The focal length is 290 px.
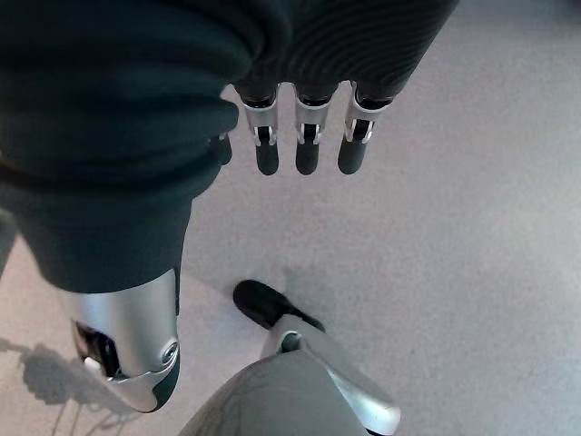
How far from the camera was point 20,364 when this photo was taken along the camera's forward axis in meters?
0.554

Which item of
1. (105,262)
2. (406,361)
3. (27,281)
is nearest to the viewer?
(105,262)

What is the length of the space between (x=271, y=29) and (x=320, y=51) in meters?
0.021

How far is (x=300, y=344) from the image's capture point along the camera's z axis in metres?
0.298

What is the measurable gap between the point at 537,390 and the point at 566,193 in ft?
1.263

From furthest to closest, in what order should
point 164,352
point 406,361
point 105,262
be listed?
point 406,361
point 164,352
point 105,262

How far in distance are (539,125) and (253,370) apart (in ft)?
2.536

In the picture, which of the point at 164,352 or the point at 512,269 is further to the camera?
the point at 512,269

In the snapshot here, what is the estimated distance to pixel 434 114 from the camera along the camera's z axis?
0.625 meters

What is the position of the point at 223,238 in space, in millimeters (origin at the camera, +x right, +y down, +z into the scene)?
(-111, 15, 592)

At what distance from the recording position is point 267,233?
59.0 cm

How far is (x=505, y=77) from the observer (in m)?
0.635

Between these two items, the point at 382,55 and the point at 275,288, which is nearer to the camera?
the point at 382,55

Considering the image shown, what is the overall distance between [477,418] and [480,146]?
523 millimetres

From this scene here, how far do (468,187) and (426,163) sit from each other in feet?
0.318

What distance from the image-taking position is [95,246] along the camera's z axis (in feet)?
0.241

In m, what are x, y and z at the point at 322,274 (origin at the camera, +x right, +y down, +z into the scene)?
(0.090, 0.086, 0.568)

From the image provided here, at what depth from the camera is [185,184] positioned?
0.237 feet

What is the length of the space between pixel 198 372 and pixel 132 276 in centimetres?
53.6

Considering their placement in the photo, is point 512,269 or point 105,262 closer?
point 105,262

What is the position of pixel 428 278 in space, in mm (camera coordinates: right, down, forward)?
(293, 91, 557)

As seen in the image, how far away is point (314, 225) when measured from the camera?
58.9 cm

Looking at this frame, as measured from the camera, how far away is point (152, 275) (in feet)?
0.289
